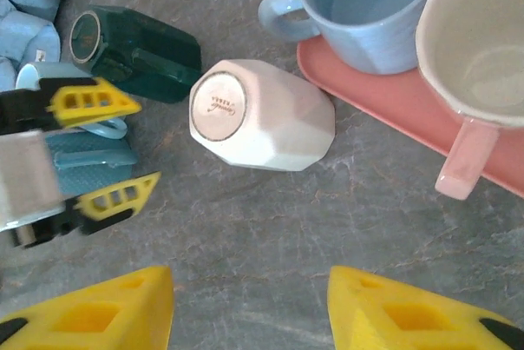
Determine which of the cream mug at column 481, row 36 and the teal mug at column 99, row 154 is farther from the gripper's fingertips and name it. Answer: the teal mug
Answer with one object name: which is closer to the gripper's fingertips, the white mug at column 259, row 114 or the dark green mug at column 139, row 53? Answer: the white mug
